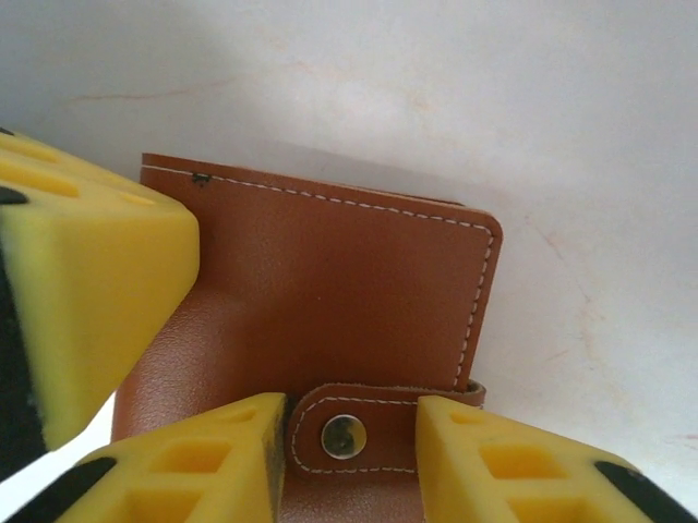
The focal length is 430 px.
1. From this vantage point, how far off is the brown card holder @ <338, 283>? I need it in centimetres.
8.8 cm
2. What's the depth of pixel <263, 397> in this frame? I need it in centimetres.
8.6 cm
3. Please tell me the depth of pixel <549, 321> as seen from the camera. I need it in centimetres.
10.4 cm
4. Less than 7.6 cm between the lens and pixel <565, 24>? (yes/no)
no
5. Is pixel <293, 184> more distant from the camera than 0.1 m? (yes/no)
no
